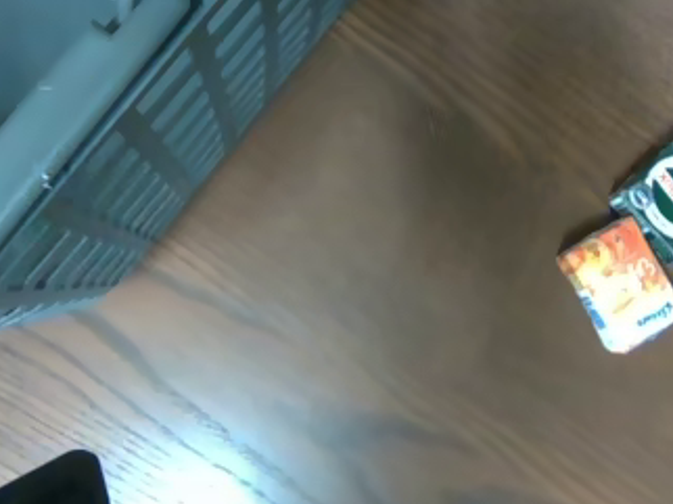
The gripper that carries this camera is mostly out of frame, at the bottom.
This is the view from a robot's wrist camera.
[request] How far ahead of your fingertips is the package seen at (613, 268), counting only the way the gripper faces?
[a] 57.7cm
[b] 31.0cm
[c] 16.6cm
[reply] b
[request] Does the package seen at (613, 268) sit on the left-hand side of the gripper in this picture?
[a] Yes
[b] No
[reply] b
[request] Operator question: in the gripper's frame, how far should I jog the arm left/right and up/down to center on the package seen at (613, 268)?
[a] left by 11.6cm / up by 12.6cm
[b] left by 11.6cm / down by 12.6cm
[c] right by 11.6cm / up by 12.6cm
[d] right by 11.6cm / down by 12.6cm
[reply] d
